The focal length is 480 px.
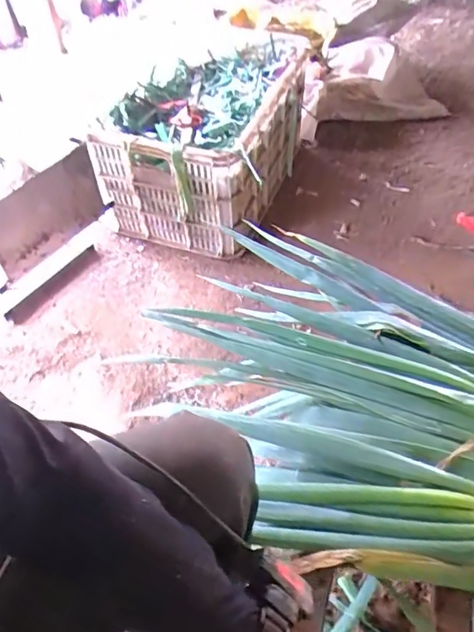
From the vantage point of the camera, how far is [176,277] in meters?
1.251

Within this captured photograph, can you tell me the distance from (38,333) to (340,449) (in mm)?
834

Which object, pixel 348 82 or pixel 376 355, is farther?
pixel 348 82

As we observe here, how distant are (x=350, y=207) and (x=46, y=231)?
83.6cm

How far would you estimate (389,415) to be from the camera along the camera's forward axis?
2.174 ft

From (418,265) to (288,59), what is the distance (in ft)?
2.222

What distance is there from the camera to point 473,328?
77.3 cm

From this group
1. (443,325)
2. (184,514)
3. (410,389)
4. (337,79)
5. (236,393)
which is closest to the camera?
(184,514)

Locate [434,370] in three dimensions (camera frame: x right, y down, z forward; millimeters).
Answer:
(276, 76, 674)

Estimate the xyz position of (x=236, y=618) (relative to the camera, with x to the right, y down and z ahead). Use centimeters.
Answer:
(0.0, 22.3, 35.7)

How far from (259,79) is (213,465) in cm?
120.8

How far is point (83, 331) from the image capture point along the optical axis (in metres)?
1.156

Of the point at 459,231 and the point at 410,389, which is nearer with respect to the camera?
the point at 410,389

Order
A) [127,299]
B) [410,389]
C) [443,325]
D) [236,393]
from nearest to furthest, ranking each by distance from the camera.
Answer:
[410,389], [443,325], [236,393], [127,299]

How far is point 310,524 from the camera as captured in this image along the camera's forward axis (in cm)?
55.7

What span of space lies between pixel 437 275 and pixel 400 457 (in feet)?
2.865

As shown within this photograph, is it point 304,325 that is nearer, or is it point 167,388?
point 304,325

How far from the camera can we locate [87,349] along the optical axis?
1.119 m

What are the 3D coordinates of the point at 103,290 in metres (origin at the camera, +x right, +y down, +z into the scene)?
(-0.341, -0.064, 1.237)

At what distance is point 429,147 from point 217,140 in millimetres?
961

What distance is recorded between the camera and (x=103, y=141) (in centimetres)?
111.8

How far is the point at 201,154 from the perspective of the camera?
1.042 metres

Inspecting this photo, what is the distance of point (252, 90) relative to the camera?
1.307 meters
